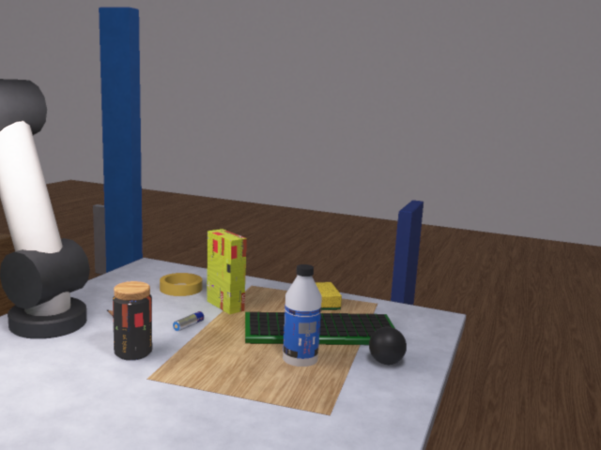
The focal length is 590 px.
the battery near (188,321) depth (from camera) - 1.16m
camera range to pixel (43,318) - 1.09m
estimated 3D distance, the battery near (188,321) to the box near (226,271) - 0.14m
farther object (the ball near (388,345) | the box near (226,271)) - The box
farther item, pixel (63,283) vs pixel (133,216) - Pixel (133,216)
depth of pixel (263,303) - 1.32m
